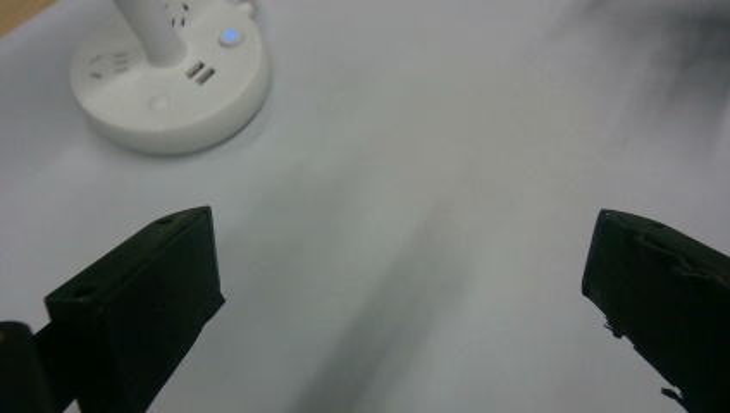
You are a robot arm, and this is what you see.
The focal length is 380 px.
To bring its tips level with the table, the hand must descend 98 millimetres.
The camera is 204 millimetres above the table.
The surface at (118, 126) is 28 millimetres above the table.
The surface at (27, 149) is 0 millimetres above the table.
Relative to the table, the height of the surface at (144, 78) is 31 millimetres.
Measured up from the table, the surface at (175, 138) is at 20 millimetres.
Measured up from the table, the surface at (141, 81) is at 31 millimetres.
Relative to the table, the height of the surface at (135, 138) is 21 millimetres.
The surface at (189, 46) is 30 millimetres above the table.
